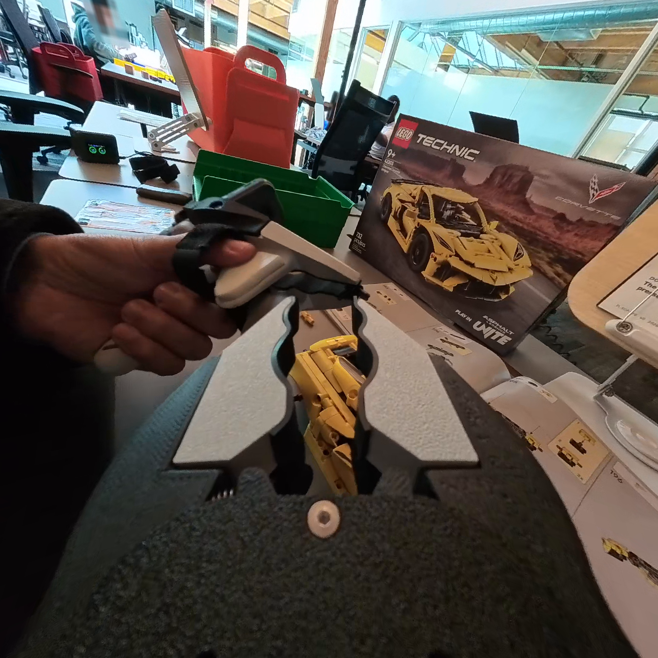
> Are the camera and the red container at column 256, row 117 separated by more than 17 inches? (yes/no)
Yes
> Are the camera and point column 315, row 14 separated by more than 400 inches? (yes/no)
No
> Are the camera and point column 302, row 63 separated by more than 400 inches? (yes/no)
No
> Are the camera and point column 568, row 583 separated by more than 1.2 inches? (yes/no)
Yes
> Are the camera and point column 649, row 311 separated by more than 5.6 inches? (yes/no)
Yes
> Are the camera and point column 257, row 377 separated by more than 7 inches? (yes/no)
No
